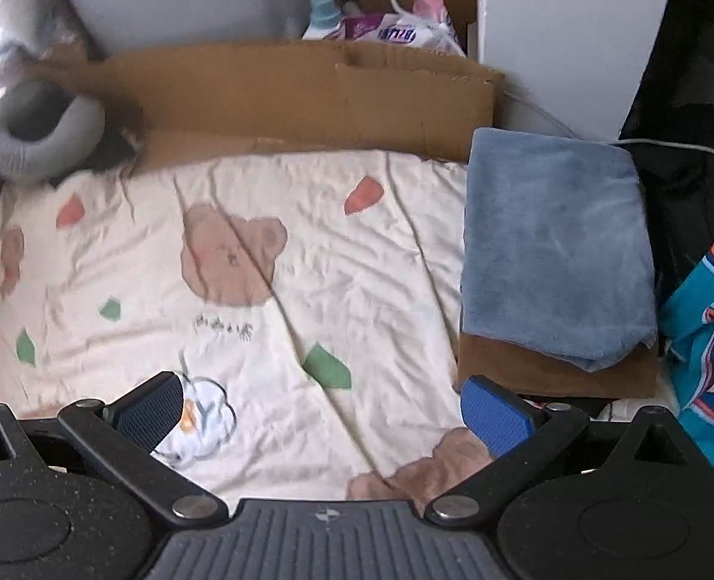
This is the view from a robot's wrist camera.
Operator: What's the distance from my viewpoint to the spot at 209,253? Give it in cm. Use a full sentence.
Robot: In this image, the depth of the spot at 209,253 is roughly 68.6 cm.
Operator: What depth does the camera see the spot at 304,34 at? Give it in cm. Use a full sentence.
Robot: Seen from the camera, the spot at 304,34 lies at a depth of 65.1 cm.
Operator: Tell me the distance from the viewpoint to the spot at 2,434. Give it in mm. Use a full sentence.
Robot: Looking through the camera, the spot at 2,434 is about 64 mm away.
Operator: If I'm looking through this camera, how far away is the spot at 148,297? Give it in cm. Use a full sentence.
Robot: The distance between the lens and the spot at 148,297 is 66.8 cm.
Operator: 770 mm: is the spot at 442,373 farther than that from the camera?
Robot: No.
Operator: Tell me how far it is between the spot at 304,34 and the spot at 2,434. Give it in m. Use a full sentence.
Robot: The direct distance between the spot at 304,34 and the spot at 2,434 works out to 0.743 m.
